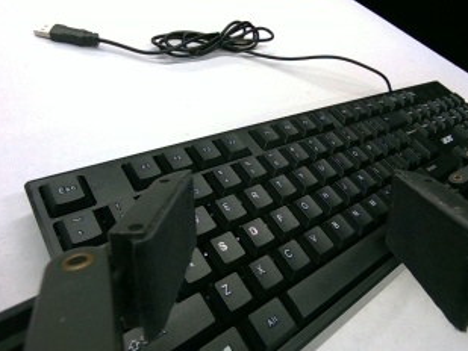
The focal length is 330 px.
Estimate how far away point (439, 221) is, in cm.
7.7
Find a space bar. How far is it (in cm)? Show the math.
Location: (309, 295)
Edges: (331, 262), (348, 285)
Apparent size = sqrt((348 - 331)**2 + (285 - 262)**2) = 29 px
Actual size ~ 1.4 cm
Distance = focal length * actual size / apparent size = 330 * 1.4 / 29 = 15.9 cm
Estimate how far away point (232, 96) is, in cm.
28.4
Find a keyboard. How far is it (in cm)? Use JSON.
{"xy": [294, 173], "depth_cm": 20.6}
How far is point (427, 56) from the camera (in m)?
0.522
